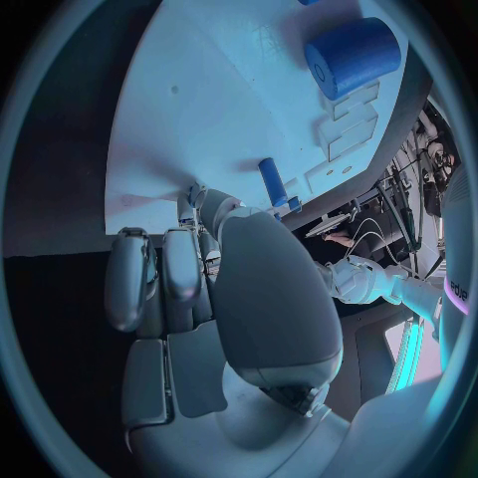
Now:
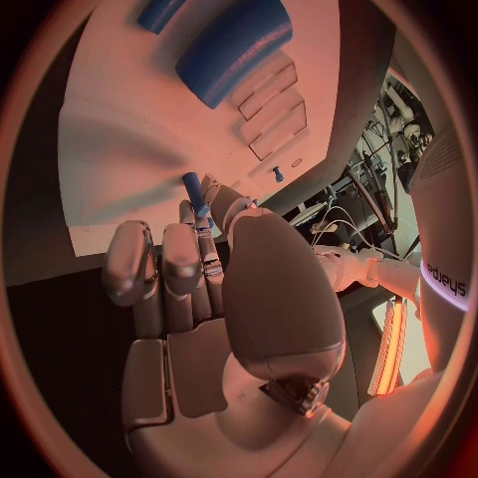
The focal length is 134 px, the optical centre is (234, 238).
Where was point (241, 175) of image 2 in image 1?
[299, 173]
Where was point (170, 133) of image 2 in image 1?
[265, 108]
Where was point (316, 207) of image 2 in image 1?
[338, 218]
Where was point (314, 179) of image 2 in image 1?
[348, 189]
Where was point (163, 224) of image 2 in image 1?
hidden
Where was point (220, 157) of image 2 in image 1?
[293, 150]
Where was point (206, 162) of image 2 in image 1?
[280, 152]
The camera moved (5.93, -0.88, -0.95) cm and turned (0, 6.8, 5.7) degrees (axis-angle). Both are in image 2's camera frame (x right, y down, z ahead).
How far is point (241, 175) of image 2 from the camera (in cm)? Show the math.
Match in image 1: (299, 173)
Lens distortion: too large to triangulate
Estimated depth ~ 20.1 cm
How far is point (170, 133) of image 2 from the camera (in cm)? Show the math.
Match in image 1: (265, 108)
Lens distortion: too large to triangulate
Estimated depth ~ 9.2 cm
